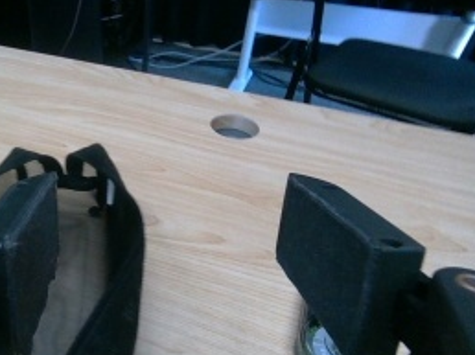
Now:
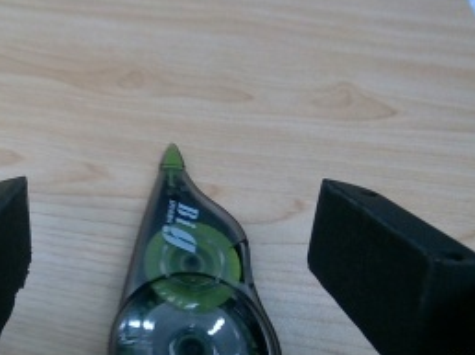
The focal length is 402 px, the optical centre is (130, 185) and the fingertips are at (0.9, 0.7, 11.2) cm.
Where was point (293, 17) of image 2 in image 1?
[390, 179]
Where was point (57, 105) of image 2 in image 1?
[242, 214]
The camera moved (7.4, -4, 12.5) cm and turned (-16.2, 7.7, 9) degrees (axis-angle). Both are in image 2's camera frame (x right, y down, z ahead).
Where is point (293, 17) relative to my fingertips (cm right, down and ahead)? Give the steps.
Match in image 1: (390, 179)
Lens distortion: small, but there's too little parallax to triangulate reliably
Depth ≈ 22.9 cm
Right of the camera ≈ 9.4 cm
Down from the camera ≈ -9.7 cm
Offset = (right, down, depth) - fingertips = (9.4, -9.7, 22.9) - (0.9, 0.7, 11.2) = (8.5, -10.4, 11.7) cm
Between the fingers? no
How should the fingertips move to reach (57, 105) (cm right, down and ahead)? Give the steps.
Match in image 1: (242, 214)
Lens distortion: small
Without the rotation = (242, 214) rotated by (16.2, -7.7, -9) degrees = (182, 86)
Disparity in x = 182 - 57 = 125 px
Pixels from centre = 182 - 130 = 52 px
Depth = (focal length · move right - pixels from centre · move ahead) / disparity = (402 · 7.4 - 52 · 12.5) / 125 = (2974.8 - 650) / 125 = 2324.8 / 125 = 18.6 cm
Right of the camera = (x - centre x) · depth / focal length = (57 - 130) · 18.6 / 402 = -3.4 cm
Down from the camera = (y - centre y) · depth / focal length = (105 - 185) · 18.6 / 402 = -3.7 cm
Offset = (right, down, depth) - fingertips = (-3.4, -3.7, 18.6) - (0.9, 0.7, 11.2) = (-4.3, -4.4, 7.4) cm
Between the fingers? no
